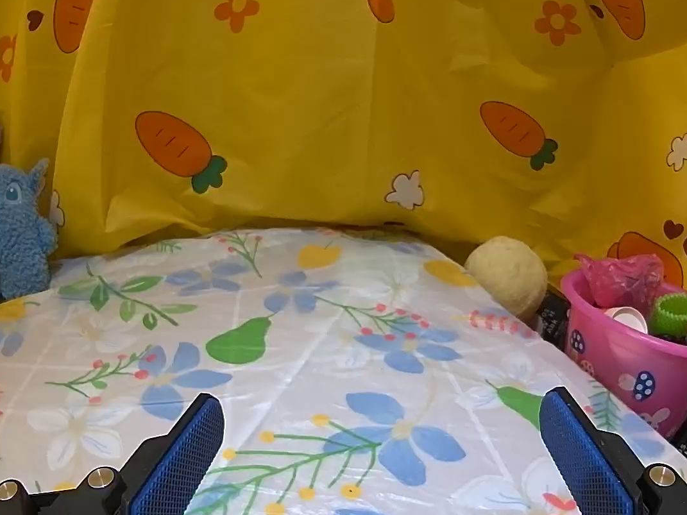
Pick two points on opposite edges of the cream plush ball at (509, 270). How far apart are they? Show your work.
Real size ≈ 13.3 cm
Edge pixels: (483, 244), (541, 302)
Size in pixels = sqrt((541 - 483)^2 + (302 - 244)^2) = 82 px
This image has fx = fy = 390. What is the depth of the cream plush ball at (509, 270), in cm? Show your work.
Distance = focal length * real size / size in pixels = 390 * 13.3 / 82 = 63.3 cm
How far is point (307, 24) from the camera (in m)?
0.409
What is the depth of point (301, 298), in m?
0.456
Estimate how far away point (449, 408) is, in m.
0.317
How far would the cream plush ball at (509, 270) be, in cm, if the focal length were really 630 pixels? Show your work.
Distance = focal length * real size / size in pixels = 630 * 13.3 / 82 = 102.2 cm
